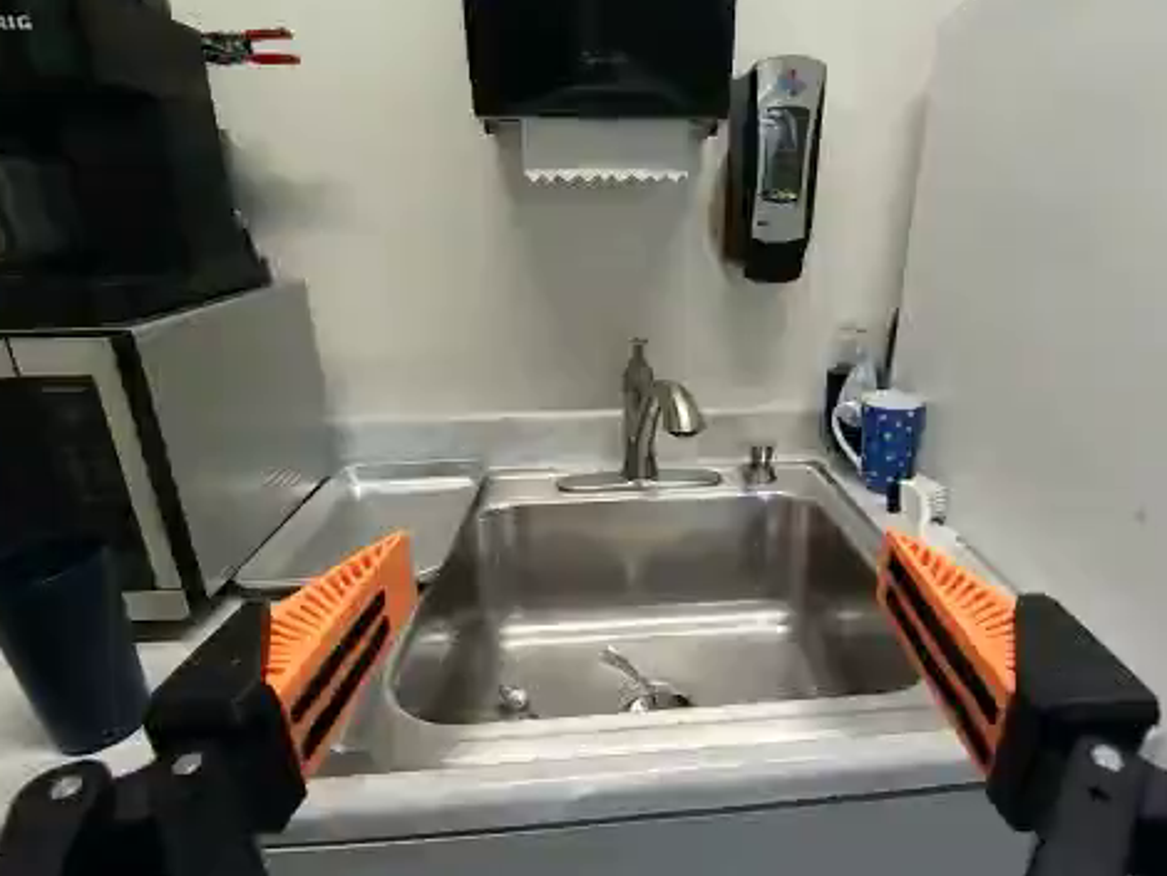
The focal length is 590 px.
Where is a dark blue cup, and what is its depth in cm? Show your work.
Pixel: (65, 651)
Endpoints: (33, 553), (105, 746)
Span in pixels = sqrt((105 - 33)^2 + (746 - 553)^2) = 206 px
Real span: about 17.1 cm
Depth = focal length * real span / span in pixels = 590 * 17.1 / 206 = 49.0 cm
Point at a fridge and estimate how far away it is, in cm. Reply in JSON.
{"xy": [1140, 291], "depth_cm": 50.7}
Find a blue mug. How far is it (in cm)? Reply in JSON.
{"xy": [892, 442], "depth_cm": 86.3}
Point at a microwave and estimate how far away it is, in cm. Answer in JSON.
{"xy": [232, 433], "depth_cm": 66.5}
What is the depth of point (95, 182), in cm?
59.4
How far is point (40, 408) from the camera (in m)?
0.510
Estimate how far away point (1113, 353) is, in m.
0.537
